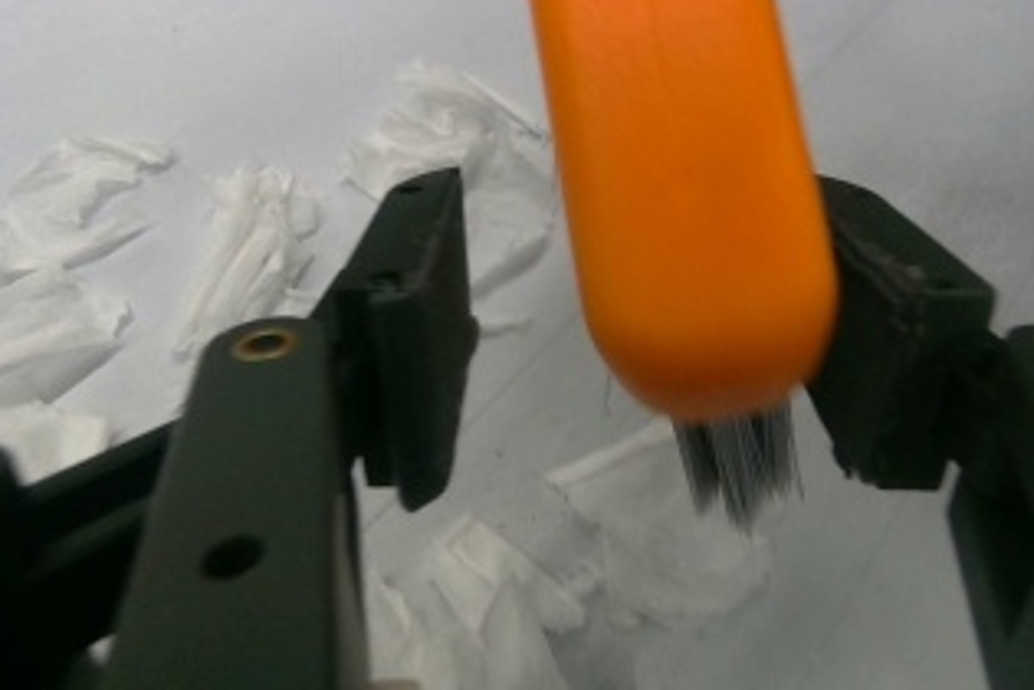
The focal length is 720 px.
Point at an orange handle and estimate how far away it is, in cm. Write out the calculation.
Pixel: (690, 182)
Edges: (563, 170), (798, 128)
Apparent size = sqrt((798 - 563)^2 + (170 - 128)^2) = 239 px
True size: about 3.0 cm
Distance from the camera = focal length * true size / apparent size = 720 * 3.0 / 239 = 9.0 cm
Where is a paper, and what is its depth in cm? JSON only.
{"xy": [251, 271], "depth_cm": 19.8}
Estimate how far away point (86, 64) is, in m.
0.25
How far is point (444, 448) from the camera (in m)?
0.09
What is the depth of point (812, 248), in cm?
8.1
